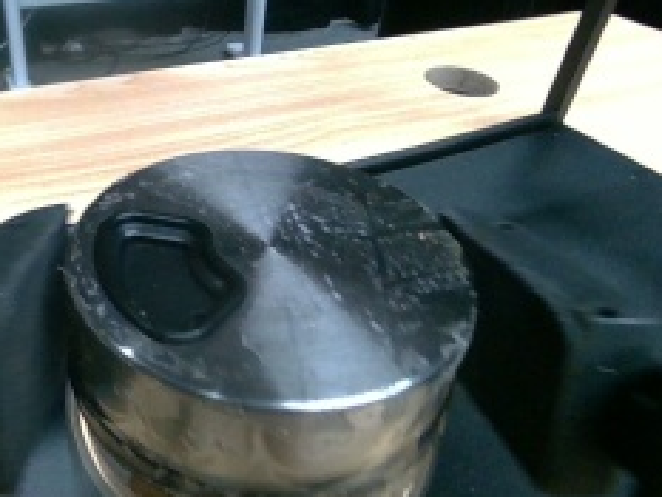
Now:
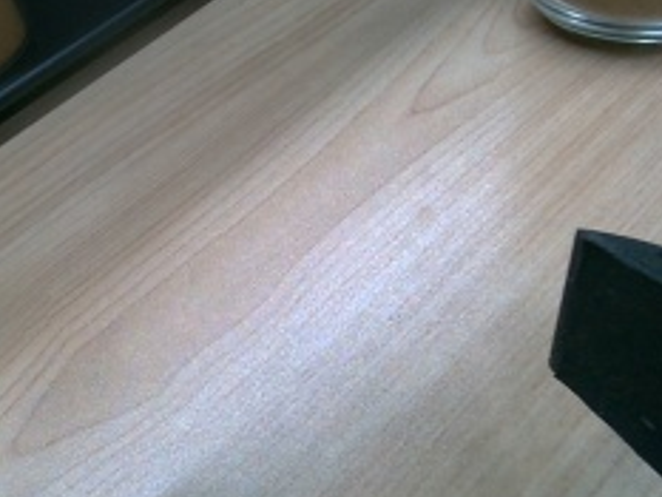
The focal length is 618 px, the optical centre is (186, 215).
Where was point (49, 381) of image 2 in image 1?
out of view
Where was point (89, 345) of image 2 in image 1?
out of view
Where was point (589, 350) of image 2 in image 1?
on the gripper
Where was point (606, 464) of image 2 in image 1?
out of view
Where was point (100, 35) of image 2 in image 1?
out of view
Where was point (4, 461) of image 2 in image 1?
out of view
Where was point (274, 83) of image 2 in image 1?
out of view
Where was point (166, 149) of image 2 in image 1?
out of view
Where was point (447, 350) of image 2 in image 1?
out of view
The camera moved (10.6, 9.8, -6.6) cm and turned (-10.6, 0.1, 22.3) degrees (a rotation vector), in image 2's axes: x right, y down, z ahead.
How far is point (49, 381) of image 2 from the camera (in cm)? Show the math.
Same point in image 1: out of view, so can't triangulate
Estimated depth ≈ 12.8 cm
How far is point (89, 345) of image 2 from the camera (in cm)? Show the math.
Same point in image 1: out of view, so can't triangulate
Estimated depth ≈ 13.2 cm
